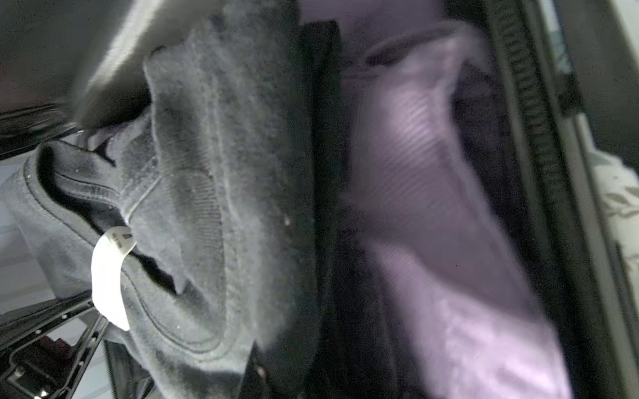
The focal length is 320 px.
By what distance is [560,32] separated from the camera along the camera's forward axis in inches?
3.27

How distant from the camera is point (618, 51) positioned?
3.04 inches

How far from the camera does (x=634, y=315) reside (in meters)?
0.145

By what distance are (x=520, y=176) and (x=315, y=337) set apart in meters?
0.056

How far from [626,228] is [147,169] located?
0.613 feet

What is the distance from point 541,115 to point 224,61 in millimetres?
69

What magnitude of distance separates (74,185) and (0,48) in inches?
3.10

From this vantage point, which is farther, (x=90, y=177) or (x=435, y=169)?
(x=90, y=177)

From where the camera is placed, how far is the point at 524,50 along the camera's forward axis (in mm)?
66

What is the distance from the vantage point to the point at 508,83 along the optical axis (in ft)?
0.224

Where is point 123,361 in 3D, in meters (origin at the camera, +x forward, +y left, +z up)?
(0.305, 0.189, -0.144)

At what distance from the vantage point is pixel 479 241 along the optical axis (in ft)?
0.247

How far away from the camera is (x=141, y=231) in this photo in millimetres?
129

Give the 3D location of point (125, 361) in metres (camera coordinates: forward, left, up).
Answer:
(0.306, 0.187, -0.145)

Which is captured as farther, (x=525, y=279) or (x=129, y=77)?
(x=129, y=77)

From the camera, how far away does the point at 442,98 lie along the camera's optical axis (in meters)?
0.068

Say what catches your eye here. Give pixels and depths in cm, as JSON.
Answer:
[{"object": "purple garment", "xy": [432, 190], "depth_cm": 7.5}]

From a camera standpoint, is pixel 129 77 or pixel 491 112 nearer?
pixel 491 112
